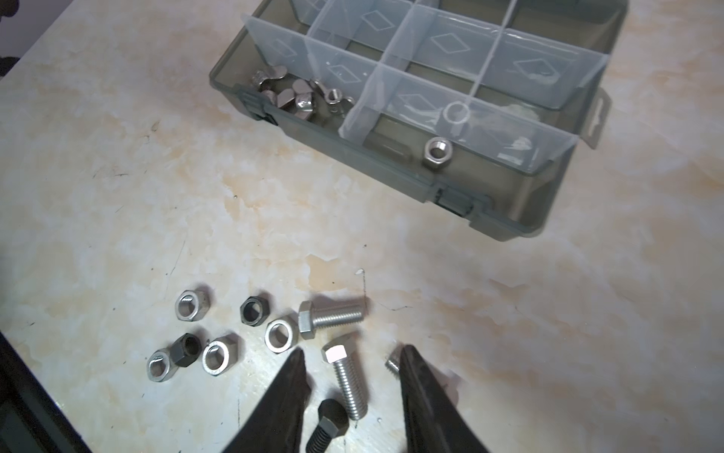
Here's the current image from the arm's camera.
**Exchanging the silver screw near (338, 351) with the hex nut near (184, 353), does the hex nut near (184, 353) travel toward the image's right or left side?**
right

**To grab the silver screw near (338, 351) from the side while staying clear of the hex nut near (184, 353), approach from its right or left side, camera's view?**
right

